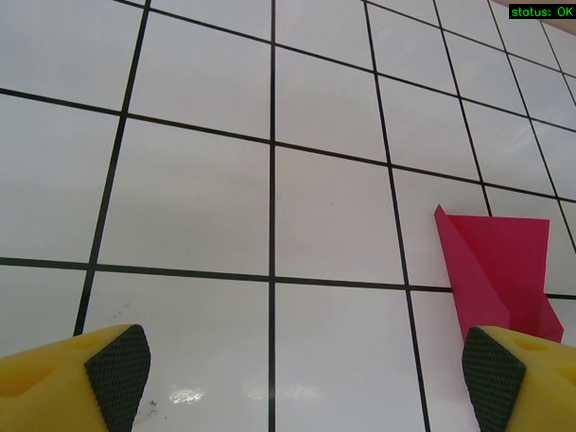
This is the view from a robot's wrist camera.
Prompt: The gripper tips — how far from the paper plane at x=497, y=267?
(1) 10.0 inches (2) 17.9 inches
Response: (1) 10.0 inches

